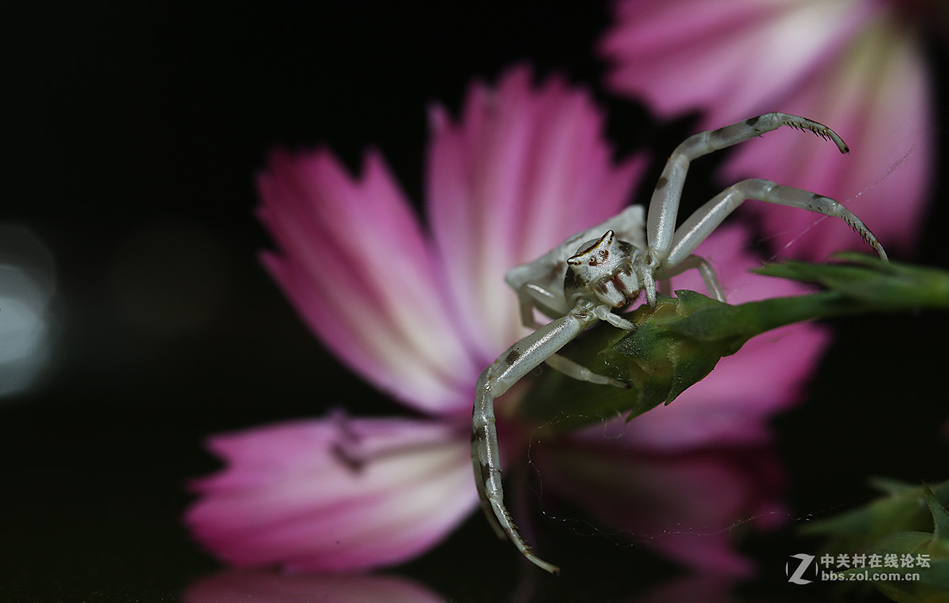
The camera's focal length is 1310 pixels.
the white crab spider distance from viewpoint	46 mm
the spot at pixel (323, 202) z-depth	65 mm
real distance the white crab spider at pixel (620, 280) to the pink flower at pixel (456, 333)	19 mm
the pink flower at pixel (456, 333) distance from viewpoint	64 mm
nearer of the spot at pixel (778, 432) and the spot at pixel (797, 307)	the spot at pixel (797, 307)
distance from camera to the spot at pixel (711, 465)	61 mm
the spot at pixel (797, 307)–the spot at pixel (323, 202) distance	29 mm
